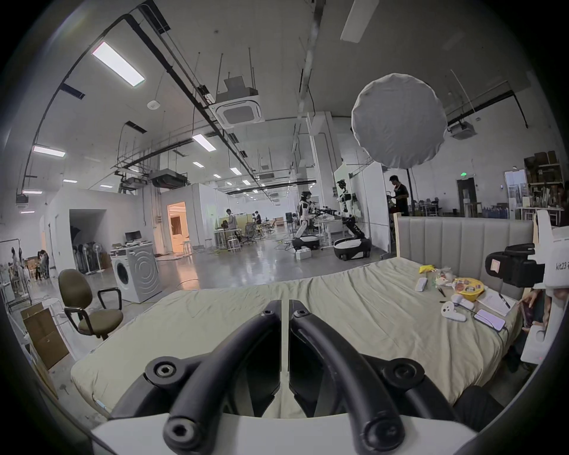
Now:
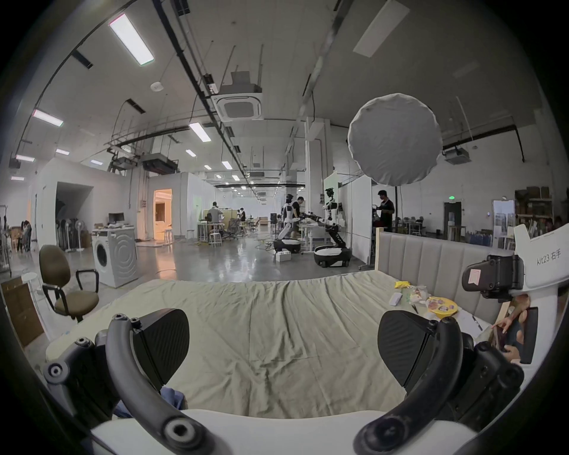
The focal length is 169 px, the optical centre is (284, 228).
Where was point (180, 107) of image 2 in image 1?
[180, 122]
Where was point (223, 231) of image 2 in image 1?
[241, 236]
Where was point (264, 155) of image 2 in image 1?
[271, 156]
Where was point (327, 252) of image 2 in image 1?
[347, 245]
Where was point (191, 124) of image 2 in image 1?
[194, 136]
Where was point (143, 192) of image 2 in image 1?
[157, 209]
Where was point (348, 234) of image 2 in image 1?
[366, 224]
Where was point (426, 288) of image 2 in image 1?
[450, 270]
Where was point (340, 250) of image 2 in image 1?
[359, 241]
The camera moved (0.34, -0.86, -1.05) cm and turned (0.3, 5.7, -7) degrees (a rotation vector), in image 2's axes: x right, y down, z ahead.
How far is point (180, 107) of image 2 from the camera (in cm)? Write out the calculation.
Match in image 1: (180, 122)
Lens distortion: too large to triangulate
Depth ≈ 421.1 cm
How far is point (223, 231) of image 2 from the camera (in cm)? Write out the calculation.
Match in image 1: (241, 236)
Lens distortion: small
With the camera's turn undone = (241, 236) rotated by (-0.3, -5.7, 7) degrees = (222, 231)
Disparity in x = 222 - 223 = -1 px, too small to triangulate
Depth ≈ 615.8 cm
